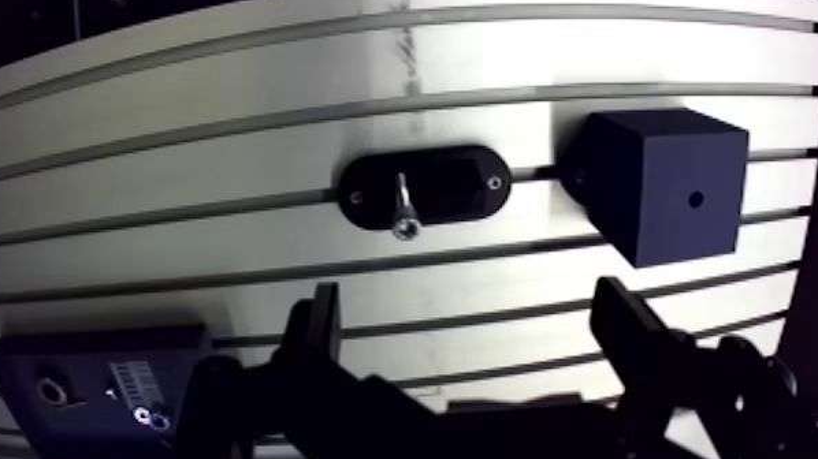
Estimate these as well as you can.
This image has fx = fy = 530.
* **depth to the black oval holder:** 303 mm
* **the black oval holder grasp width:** 44 mm
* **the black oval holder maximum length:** 105 mm
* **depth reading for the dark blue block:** 245 mm
